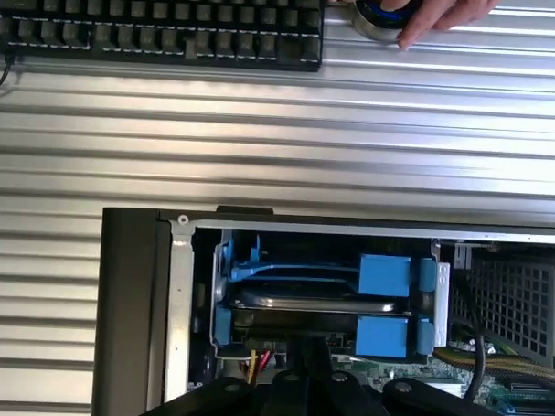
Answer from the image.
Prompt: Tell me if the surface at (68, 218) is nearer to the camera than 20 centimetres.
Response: no

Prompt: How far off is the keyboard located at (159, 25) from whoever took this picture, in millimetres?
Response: Somewhere near 326 millimetres.

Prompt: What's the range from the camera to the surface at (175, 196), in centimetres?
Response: Looks like 34.9 centimetres.

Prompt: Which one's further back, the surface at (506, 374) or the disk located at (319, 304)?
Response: The surface at (506, 374) is more distant.

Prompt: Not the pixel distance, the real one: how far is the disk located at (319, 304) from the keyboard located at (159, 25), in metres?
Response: Close to 0.285 metres.

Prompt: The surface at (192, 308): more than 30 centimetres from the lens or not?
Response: no

